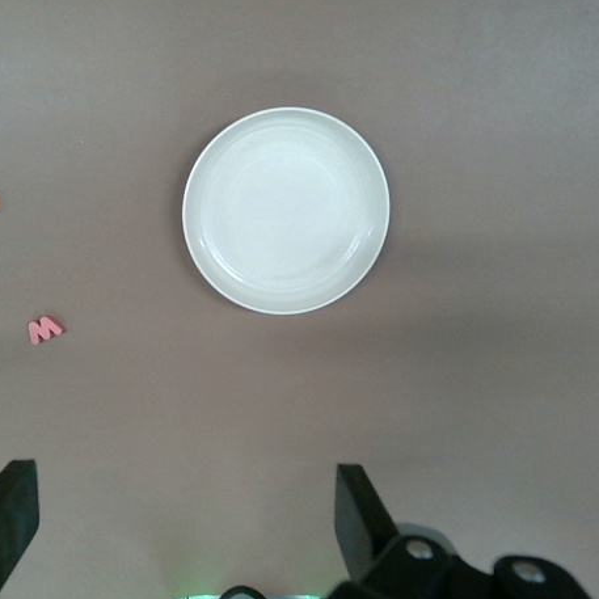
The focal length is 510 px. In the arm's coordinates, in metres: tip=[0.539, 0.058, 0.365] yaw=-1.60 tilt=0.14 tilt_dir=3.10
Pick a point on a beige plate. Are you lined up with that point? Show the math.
Beige plate: at (287, 211)
Spot straight below the gripper: (211, 259)
Error right in the picture ≈ 0.076 m
Error up in the picture ≈ 0.045 m
Picture right, in the arm's axes = (cos(yaw), sin(yaw)) = (cos(-1.60), sin(-1.60)) = (-0.029, -1.000)
Picture up, in the arm's axes = (-sin(yaw), cos(yaw)) = (1.000, -0.029)
Move = error right × picture right + error up × picture up = 0.076 × (-0.029, -1.000) + 0.045 × (1.000, -0.029) = (0.043, -0.077) m
Target = tip + move = (0.539, 0.058) + (0.043, -0.077) = (0.582, -0.019) m
Distance to move = √(0.043² + (-0.077)²) = 0.088 m
Lined up (within 0.02 m)? 0.088 ≥ 0.02, so no
